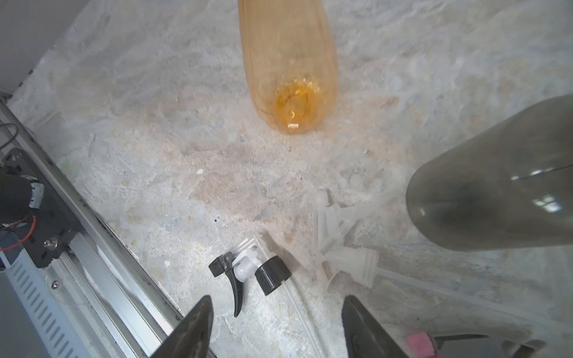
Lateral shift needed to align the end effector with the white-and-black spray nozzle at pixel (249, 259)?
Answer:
In the left-right direction, the white-and-black spray nozzle at pixel (249, 259) is displaced from the claw by 2.9 cm left.
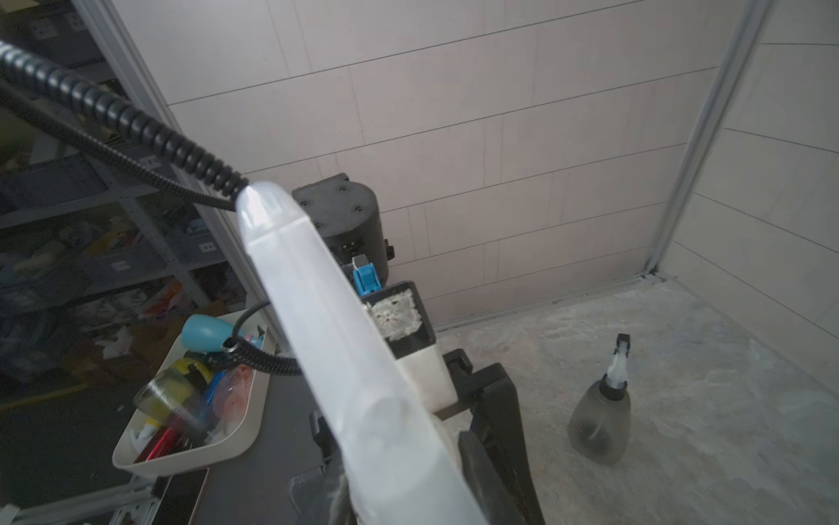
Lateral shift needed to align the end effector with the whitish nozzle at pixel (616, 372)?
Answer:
In the left-right direction, the whitish nozzle at pixel (616, 372) is displaced from the claw by 29.8 cm right.
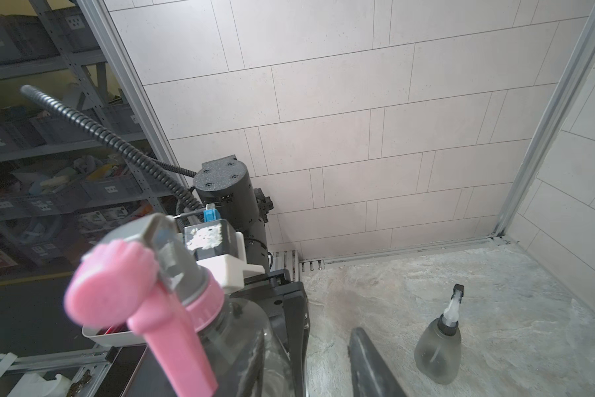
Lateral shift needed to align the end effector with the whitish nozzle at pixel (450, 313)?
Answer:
In the left-right direction, the whitish nozzle at pixel (450, 313) is displaced from the claw by 26.2 cm right.
